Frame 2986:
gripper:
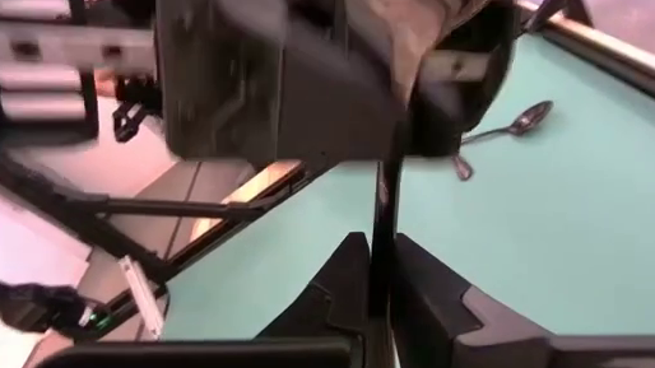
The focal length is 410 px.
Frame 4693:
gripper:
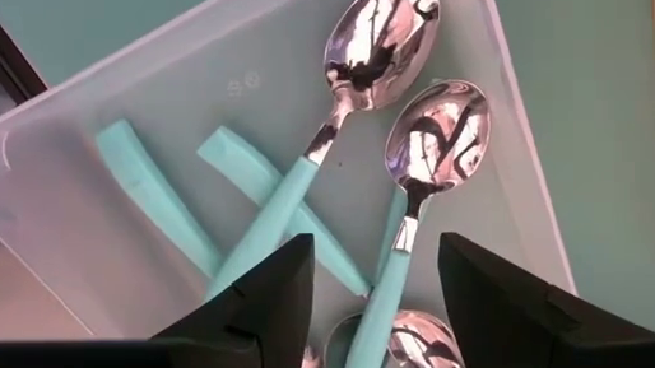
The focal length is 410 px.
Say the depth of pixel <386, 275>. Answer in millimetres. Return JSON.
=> {"result_mm": 198}
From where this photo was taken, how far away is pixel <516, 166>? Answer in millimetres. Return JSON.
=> {"result_mm": 187}
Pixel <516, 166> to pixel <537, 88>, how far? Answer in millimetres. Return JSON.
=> {"result_mm": 36}
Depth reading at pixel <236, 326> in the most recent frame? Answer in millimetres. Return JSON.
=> {"result_mm": 61}
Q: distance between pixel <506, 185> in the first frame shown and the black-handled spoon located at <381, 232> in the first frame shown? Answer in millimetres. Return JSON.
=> {"result_mm": 375}
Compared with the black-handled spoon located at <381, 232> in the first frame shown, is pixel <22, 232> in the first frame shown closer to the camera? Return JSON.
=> {"result": false}
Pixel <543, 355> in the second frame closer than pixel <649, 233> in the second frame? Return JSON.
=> {"result": true}
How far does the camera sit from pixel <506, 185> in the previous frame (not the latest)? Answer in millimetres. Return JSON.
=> {"result_mm": 428}
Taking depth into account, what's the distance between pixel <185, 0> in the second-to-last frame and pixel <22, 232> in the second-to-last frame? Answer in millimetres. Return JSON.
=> {"result_mm": 4041}
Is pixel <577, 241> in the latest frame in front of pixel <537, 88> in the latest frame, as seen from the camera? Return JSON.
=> {"result": false}
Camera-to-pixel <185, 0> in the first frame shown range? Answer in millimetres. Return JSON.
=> {"result_mm": 98}
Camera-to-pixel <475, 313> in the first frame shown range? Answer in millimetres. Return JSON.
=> {"result_mm": 64}
